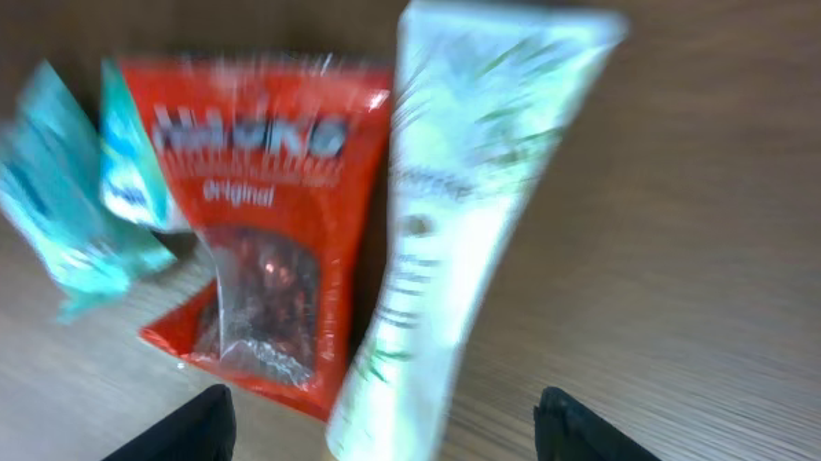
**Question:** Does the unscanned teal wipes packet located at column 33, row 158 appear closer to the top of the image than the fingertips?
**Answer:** Yes

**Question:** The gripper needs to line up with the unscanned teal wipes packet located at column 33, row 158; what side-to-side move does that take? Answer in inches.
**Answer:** Left: 7.5 inches

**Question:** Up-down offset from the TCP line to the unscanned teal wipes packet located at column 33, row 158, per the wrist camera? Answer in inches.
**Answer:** Up: 0.6 inches

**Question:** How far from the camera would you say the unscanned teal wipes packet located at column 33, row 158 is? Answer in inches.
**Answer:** Approx. 9.4 inches

